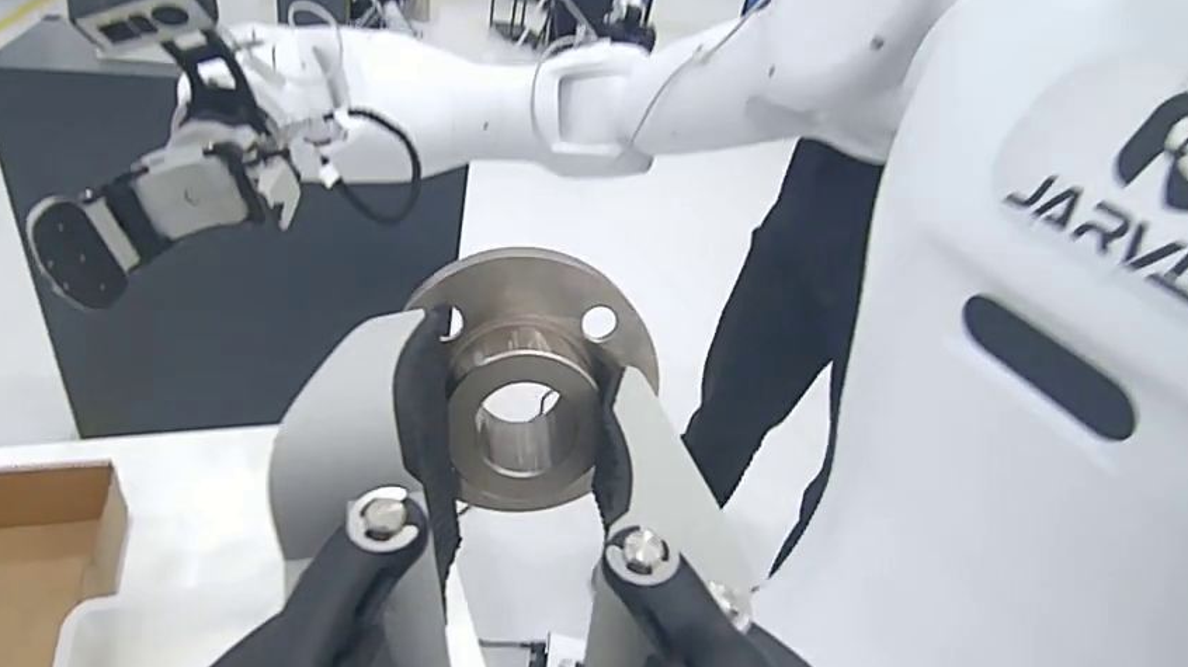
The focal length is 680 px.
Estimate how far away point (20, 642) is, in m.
0.50
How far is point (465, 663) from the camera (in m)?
0.54
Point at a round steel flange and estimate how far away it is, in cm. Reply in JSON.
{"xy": [544, 329], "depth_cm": 13.7}
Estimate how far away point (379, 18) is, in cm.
445.7
